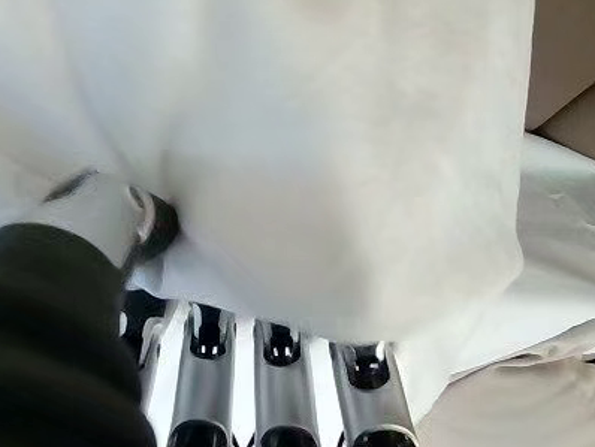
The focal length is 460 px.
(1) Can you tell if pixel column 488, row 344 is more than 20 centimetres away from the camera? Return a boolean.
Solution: True
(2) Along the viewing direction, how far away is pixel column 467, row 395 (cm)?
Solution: Around 46 centimetres
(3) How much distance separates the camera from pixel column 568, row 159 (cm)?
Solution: Around 48 centimetres
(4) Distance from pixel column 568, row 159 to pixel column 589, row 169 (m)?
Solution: Around 0.04 metres
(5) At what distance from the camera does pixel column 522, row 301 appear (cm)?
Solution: Around 39 centimetres
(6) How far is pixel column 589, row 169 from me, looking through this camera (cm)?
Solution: Around 50 centimetres
